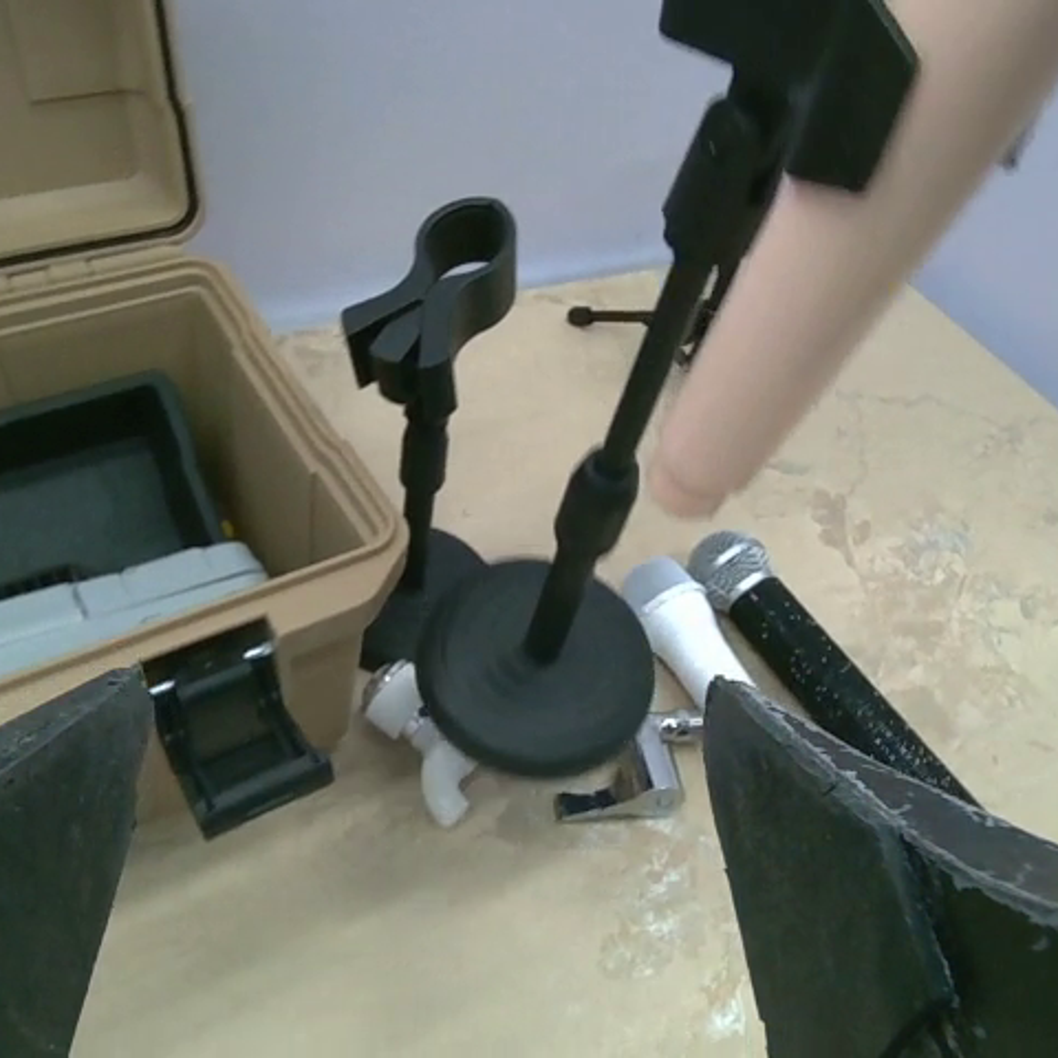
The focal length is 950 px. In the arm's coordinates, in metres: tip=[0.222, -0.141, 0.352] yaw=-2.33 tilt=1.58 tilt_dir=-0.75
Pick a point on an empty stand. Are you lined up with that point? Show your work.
Empty stand: at (424, 309)
Spot straight below the gripper: below the image
Error right in the image ≈ -0.004 m
Error up in the image ≈ 0.258 m
Image right, in the arm's axes = (cos(yaw), sin(yaw)) = (cos(-2.33), sin(-2.33)) = (-0.688, -0.725)
Image up, in the arm's axes = (-sin(yaw), cos(yaw)) = (0.725, -0.688)
Move = error right * image right + error up * image up = -0.004 * (-0.688, -0.725) + 0.258 * (0.725, -0.688) = (0.190, -0.175) m
New position = tip + move = (0.222, -0.141) + (0.190, -0.175) = (0.412, -0.316) m
Length of the move = sqrt(0.190^2 + (-0.175)^2) = 0.258 m
Lined up (within 0.02 m)? 0.258 >= 0.02, so no
